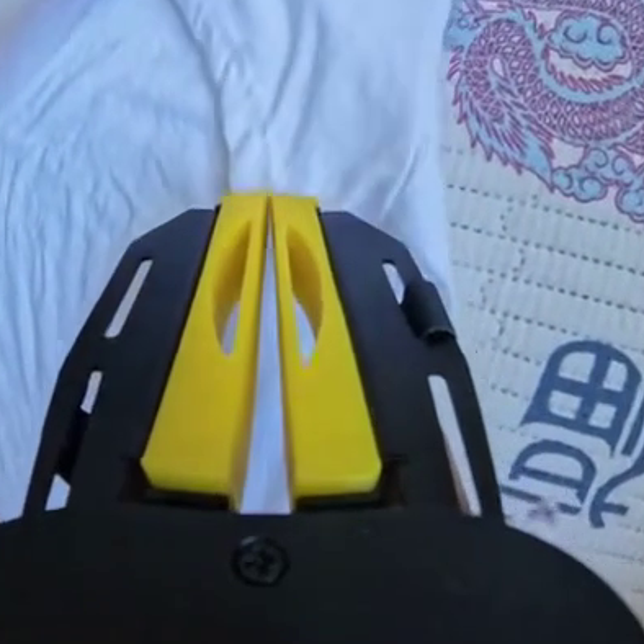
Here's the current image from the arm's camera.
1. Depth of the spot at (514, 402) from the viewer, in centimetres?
Roughly 17.4 centimetres from the viewpoint.
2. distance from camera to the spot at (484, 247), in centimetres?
Roughly 16.9 centimetres from the viewpoint.
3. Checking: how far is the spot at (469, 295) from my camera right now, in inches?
It's roughly 6.9 inches from the lens.
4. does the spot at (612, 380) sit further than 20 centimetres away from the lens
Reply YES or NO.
NO
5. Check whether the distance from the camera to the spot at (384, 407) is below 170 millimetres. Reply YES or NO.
YES
